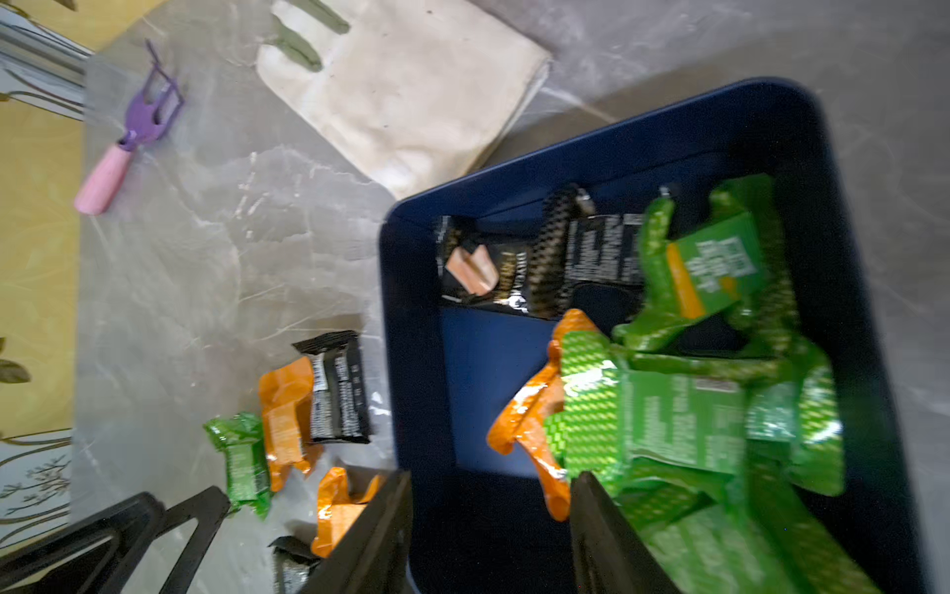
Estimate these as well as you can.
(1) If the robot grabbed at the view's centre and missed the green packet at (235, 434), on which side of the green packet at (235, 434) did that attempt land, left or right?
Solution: right
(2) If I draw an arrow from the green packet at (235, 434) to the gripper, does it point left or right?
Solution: right
